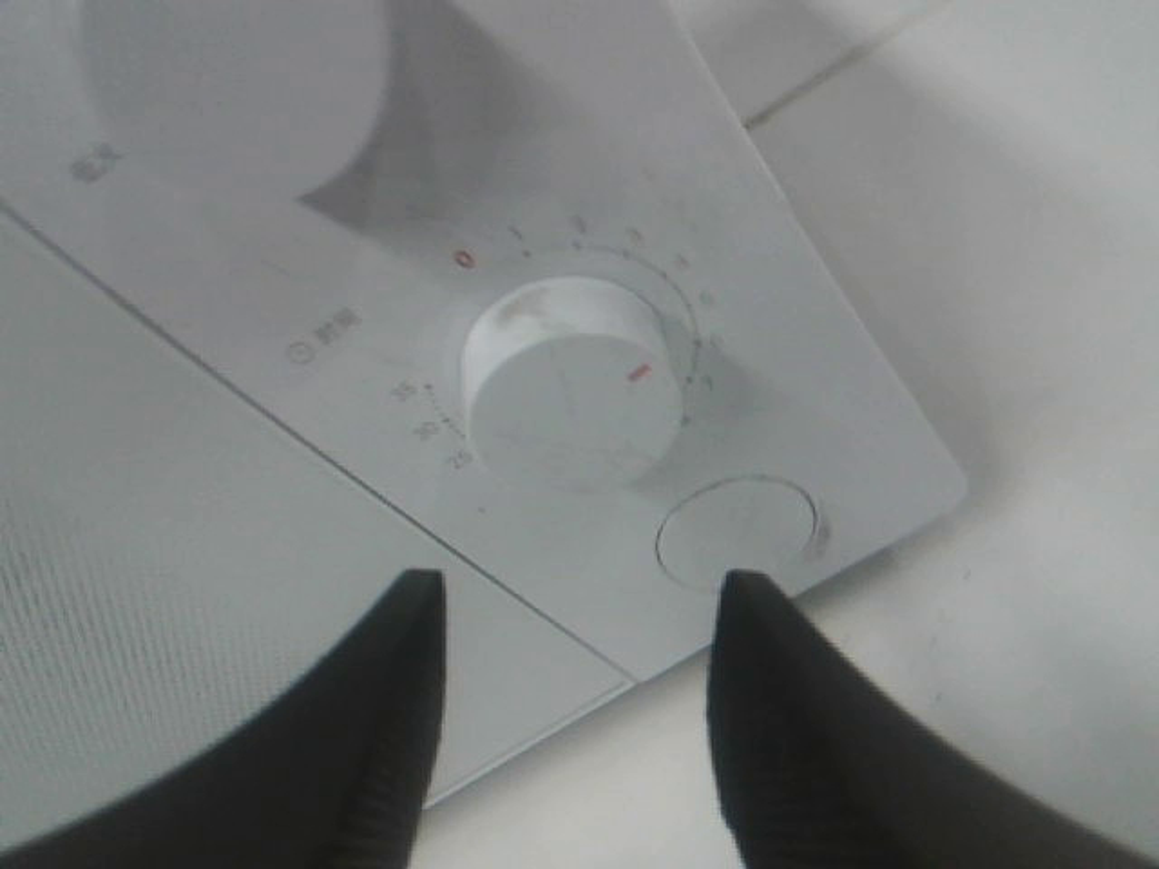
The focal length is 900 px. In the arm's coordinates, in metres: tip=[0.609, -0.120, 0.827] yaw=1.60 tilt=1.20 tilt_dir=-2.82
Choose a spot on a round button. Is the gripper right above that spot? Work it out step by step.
Round button: pixel (732, 531)
Where the gripper would land: below the image
Offset right in the image ≈ -0.006 m
Offset up in the image ≈ 0.059 m
Image right, in the arm's axes = (cos(yaw), sin(yaw)) = (cos(1.60), sin(1.60)) = (-0.029, 1.000)
Image up, in the arm's axes = (-sin(yaw), cos(yaw)) = (-1.000, -0.029)
Move = offset right · image right + offset up · image up = -0.006 · (-0.029, 1.000) + 0.059 · (-1.000, -0.029) = (-0.059, -0.008) m
Goal = tip + move = (0.609, -0.120) + (-0.059, -0.008) = (0.550, -0.128) m
Length of the move = √((-0.059)² + (-0.008)²) = 0.060 m
Lined up (within 0.02 m)? 0.060 ≥ 0.02, so no
